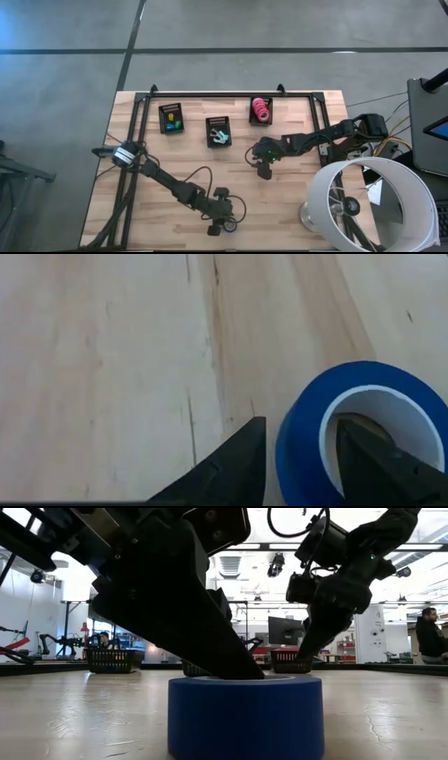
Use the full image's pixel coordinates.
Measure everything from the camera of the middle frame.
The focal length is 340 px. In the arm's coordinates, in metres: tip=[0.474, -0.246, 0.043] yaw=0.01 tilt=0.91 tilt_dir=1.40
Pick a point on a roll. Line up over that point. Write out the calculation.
Roll: pixel (392, 376)
Where the gripper would land: (302, 432)
Gap right in the image ≈ 0.031 m
Gap up in the image ≈ 0.020 m
Image right, in the arm's axes = (cos(yaw), sin(yaw)) = (cos(0.01), sin(0.01)) = (1.000, 0.010)
Image up, in the arm's axes = (-sin(yaw), cos(yaw)) = (-0.010, 1.000)
Move = gap right × image right + gap up × image up = 0.031 × (1.000, 0.010) + 0.020 × (-0.010, 1.000) = (0.031, 0.020) m
Target = tip + move = (0.474, -0.246) + (0.031, 0.020) = (0.505, -0.226) m
Length of the move = √(0.031² + 0.020²) = 0.037 m
Already lined up (within 0.02 m)? 0.037 ≥ 0.02, so no
